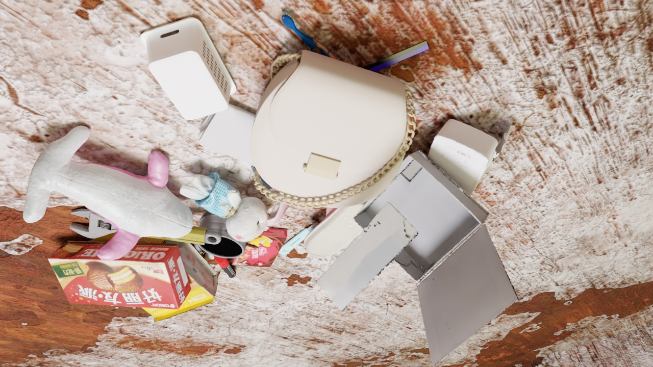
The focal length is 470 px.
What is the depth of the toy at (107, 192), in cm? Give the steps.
Endpoints: (30, 172), (192, 225)
Physical size ≈ 27.3 cm
Size in the image = √((192 − 30)² + (225 − 172)²) = 170 px
Depth = focal length × physical size / size in the image = 470 × 27.3 / 170 = 75.5 cm
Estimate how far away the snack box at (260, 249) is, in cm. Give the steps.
Endpoints: (233, 263), (286, 230)
Physical size ≈ 13.6 cm
Size in the image = √((286 − 233)² + (263 − 230)²) = 62 px
Depth = focal length × physical size / size in the image = 470 × 13.6 / 62 = 103.1 cm
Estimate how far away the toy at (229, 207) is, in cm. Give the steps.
Endpoints: (184, 183), (274, 224)
Physical size ≈ 17.0 cm
Size in the image = √((274 − 184)² + (224 − 183)²) = 99 px
Depth = focal length × physical size / size in the image = 470 × 17.0 / 99 = 80.7 cm
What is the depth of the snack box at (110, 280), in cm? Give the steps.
Endpoints: (54, 272), (187, 276)
Physical size ≈ 25.1 cm
Size in the image = √((187 − 54)² + (276 − 272)²) = 133 px
Depth = focal length × physical size / size in the image = 470 × 25.1 / 133 = 88.7 cm
